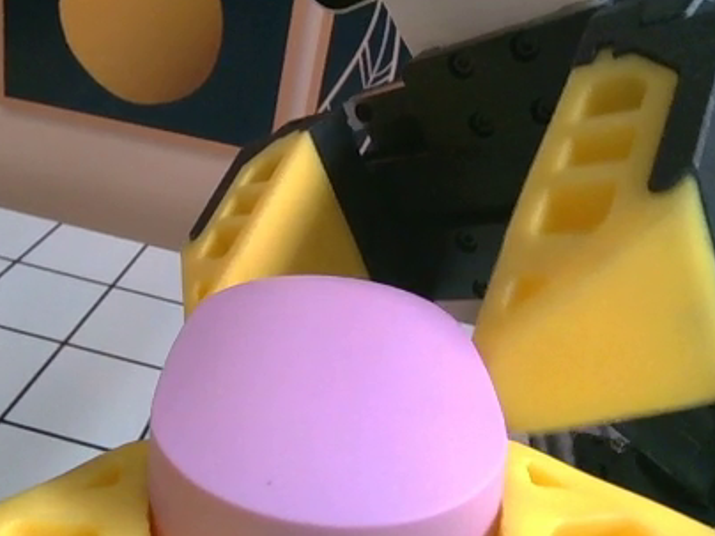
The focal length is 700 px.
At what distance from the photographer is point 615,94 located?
4.78 inches

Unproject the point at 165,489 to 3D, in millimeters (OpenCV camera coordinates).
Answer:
(-20, 23, 72)

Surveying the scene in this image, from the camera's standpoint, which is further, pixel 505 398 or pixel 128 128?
pixel 128 128

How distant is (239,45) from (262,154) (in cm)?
57.8

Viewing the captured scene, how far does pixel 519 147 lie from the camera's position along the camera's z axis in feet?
0.549

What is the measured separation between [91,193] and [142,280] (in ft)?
0.576

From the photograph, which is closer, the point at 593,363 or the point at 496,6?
the point at 593,363

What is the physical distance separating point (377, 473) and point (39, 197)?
828 millimetres

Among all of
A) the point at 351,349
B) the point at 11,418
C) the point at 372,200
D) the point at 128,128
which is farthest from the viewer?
the point at 128,128

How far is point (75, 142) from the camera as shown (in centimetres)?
76.7

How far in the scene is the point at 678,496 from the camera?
0.480 meters

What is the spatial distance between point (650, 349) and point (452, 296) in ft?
0.326

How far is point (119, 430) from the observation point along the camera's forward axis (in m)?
0.509

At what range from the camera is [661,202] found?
3.83 inches

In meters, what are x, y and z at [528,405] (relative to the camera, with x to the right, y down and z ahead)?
(0.024, 0.019, 0.102)

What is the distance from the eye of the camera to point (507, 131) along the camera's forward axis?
0.167 m

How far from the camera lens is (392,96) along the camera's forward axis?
0.186m

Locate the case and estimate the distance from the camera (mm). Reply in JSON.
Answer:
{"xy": [330, 459], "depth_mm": 71}
